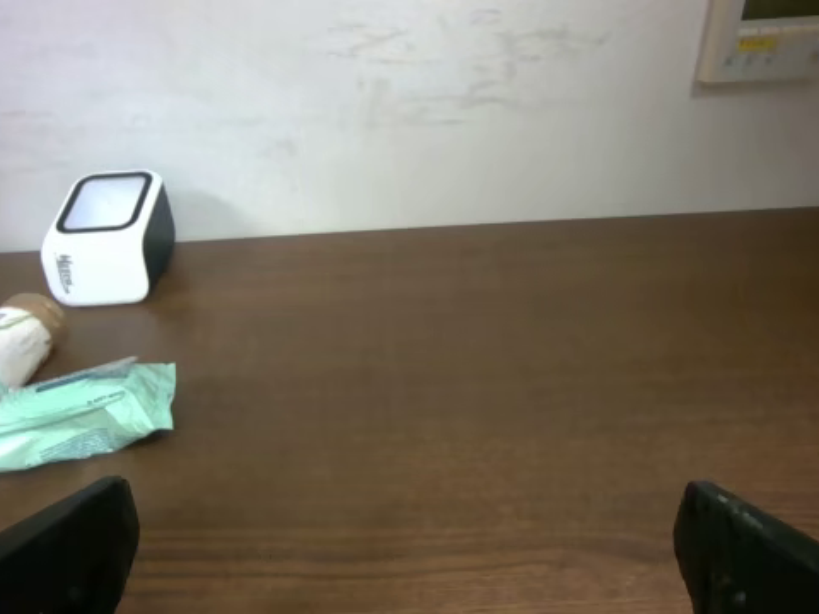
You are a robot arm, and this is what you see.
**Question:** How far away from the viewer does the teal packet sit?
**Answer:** 0.327 metres

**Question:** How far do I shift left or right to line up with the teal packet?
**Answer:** left: 0.200 metres

